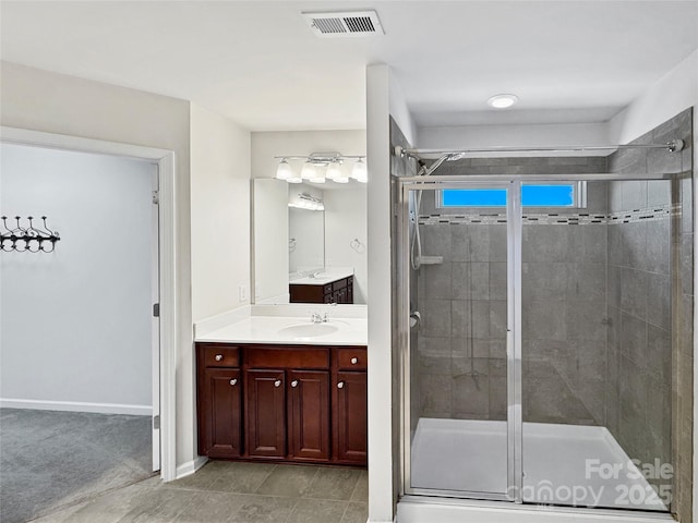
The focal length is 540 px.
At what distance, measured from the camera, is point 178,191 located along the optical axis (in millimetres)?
3361

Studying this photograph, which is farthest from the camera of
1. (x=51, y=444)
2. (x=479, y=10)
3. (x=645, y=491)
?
(x=51, y=444)

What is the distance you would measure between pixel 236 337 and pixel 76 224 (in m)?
2.08

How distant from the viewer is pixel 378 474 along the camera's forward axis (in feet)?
9.07

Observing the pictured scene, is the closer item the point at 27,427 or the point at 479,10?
the point at 479,10

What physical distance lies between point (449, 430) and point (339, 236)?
1.76 meters

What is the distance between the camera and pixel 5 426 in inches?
168

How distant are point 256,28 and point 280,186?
80.4 inches

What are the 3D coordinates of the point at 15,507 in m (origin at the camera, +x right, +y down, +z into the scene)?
(-1.86, 1.37, 2.99)

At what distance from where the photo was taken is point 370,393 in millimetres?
2783

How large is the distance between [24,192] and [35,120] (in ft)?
7.25

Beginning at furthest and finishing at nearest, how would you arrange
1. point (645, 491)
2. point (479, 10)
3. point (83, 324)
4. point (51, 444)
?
point (83, 324) > point (51, 444) > point (645, 491) > point (479, 10)

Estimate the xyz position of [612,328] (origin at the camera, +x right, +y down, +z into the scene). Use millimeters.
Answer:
(1386, 353, 2820)

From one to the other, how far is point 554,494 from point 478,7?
2.42 metres

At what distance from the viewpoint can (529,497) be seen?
2.85m

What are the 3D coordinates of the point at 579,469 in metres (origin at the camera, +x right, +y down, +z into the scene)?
(1.23, 1.11, 2.87)

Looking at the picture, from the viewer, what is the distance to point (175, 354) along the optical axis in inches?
132

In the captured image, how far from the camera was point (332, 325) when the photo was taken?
3.94m

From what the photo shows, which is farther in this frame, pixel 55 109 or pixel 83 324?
pixel 83 324

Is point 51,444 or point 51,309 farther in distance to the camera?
point 51,309

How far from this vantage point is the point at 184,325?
11.3 feet

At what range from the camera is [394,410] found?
2877mm

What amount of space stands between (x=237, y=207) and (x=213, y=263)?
564 mm
